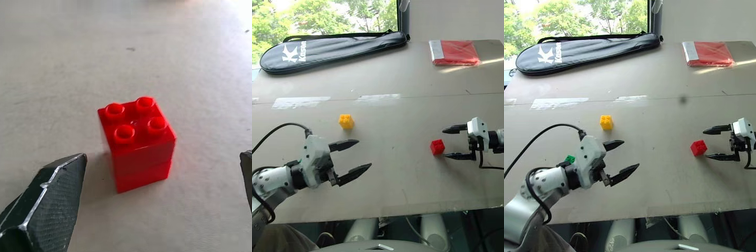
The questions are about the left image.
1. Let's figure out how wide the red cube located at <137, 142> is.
0.031m
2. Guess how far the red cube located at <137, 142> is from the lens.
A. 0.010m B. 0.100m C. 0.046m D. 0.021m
B
